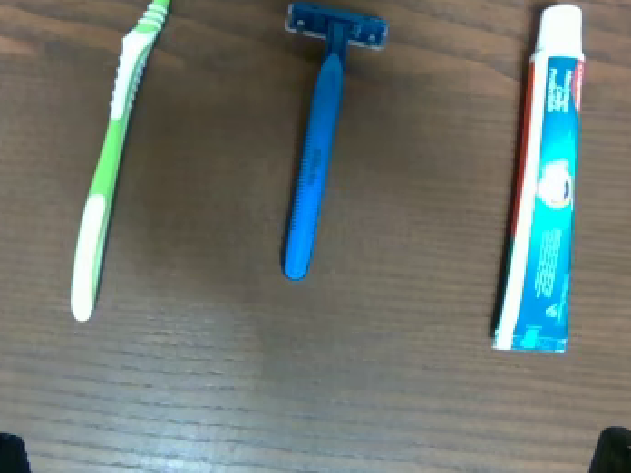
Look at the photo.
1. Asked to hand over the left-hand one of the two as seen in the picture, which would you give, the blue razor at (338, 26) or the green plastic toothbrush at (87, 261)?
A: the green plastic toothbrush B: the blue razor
A: the green plastic toothbrush
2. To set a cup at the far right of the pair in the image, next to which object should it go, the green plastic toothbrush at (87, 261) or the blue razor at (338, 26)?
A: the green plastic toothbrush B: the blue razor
B: the blue razor
